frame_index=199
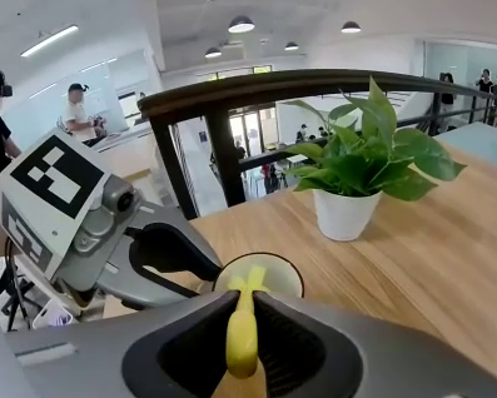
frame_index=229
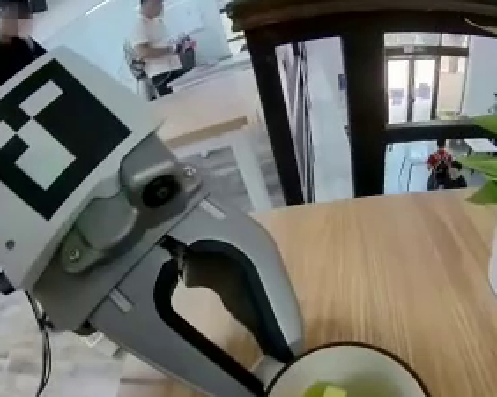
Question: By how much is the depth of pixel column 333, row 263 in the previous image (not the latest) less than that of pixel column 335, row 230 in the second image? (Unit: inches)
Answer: 1.8 in.

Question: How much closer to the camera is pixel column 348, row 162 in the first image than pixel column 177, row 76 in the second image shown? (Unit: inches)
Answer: 101.0 in.

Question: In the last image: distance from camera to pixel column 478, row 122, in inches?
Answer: 7.0 in.

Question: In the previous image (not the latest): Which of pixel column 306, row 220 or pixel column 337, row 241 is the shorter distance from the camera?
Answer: Pixel column 337, row 241.

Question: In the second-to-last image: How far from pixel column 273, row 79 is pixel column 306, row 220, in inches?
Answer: 15.2 in.

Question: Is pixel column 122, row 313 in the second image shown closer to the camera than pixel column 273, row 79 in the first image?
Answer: Yes.

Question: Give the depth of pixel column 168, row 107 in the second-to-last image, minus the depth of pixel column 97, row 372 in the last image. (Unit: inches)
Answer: -33.6 in.

